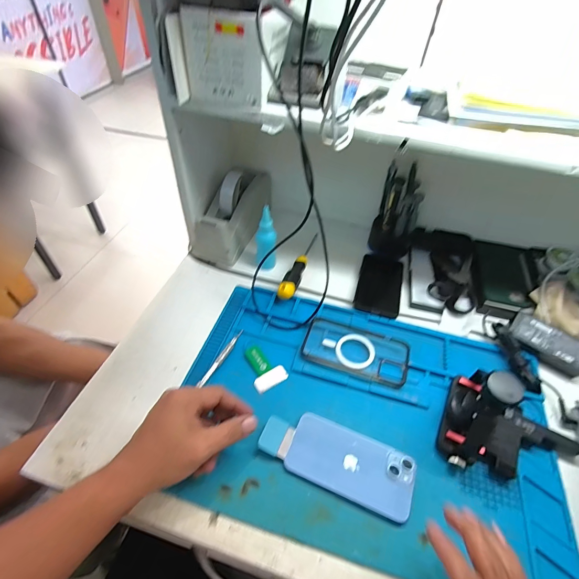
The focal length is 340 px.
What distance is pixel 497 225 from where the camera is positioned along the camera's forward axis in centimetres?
69.0

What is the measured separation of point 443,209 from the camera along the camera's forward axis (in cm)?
71.4

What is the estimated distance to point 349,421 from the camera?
0.435m

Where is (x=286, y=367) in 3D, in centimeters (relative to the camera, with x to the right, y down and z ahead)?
(-0.4, 11.2, 48.4)

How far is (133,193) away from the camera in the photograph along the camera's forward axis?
1.839 metres

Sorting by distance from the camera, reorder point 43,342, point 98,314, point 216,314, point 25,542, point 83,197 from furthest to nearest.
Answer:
point 98,314
point 83,197
point 43,342
point 216,314
point 25,542

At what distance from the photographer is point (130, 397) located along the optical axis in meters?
0.450

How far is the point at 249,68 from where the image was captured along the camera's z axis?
401 millimetres

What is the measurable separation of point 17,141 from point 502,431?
162.9 centimetres

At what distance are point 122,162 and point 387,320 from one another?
5.509 ft

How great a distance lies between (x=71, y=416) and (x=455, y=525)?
1.465ft

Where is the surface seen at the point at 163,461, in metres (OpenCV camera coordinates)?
(-0.123, 0.168, 0.332)

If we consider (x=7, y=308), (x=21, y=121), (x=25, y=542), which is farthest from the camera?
(x=7, y=308)

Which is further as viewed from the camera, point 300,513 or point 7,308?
point 7,308

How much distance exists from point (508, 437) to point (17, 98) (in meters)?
1.618

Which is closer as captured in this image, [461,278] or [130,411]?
[130,411]

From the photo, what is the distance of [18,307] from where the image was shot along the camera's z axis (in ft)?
4.679

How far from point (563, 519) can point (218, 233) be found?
0.580m

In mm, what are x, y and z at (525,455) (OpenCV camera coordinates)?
(292, 205, 420)

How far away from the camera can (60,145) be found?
4.483ft

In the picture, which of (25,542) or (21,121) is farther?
(21,121)

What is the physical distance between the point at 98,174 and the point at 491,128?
1684mm

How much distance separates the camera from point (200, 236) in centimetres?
59.6
